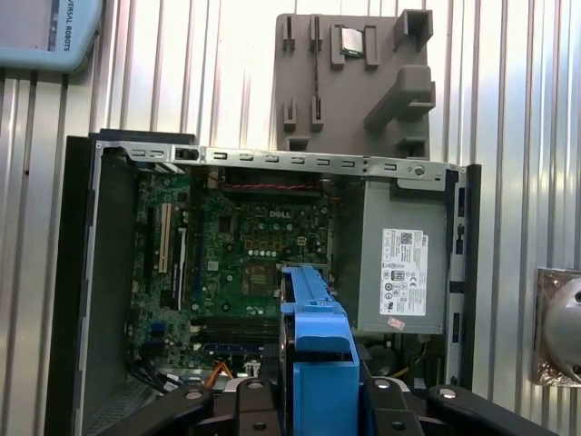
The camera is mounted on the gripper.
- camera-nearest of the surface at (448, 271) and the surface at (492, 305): The surface at (448, 271).
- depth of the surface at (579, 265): 0.502 meters.
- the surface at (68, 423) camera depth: 0.291 meters.
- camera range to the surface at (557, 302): 0.477 meters.
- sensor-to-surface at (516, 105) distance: 0.504 meters.
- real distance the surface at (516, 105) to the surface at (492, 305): 0.283 meters.
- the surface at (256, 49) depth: 0.488 meters.
